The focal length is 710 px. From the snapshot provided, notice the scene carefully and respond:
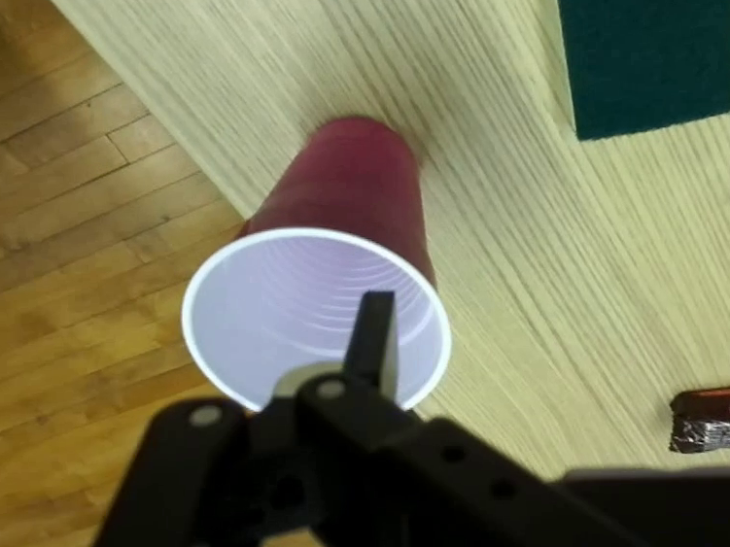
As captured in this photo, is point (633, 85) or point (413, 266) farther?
point (633, 85)

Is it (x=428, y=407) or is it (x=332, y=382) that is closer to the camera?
(x=332, y=382)

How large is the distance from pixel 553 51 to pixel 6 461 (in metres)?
1.711

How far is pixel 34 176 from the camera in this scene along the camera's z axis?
1.226 meters

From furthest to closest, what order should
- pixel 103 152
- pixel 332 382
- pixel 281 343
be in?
pixel 103 152, pixel 281 343, pixel 332 382

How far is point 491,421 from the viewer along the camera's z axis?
43.6 centimetres

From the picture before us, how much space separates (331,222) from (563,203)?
6.38 inches

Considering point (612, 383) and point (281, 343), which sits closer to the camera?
point (281, 343)

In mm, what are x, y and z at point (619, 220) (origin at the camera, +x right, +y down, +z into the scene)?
(127, -27, 343)

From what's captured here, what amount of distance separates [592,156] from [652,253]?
2.59 inches

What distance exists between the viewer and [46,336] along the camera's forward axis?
4.732ft

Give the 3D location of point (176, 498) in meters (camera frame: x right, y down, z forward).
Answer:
(-0.024, 0.029, 0.096)

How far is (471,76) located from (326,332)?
12.9 centimetres

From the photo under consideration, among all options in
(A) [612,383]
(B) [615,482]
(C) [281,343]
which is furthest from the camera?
(A) [612,383]

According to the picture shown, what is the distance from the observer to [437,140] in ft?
1.084

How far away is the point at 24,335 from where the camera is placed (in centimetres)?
144.5

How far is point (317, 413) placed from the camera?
11.2 cm

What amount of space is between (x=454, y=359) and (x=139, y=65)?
0.223 m

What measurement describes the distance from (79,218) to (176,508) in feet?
4.139

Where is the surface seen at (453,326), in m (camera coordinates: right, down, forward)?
(0.050, 0.030, 0.396)

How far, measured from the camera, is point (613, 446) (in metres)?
0.439

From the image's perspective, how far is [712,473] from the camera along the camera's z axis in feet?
0.309

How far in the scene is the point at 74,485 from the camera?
1.719 metres
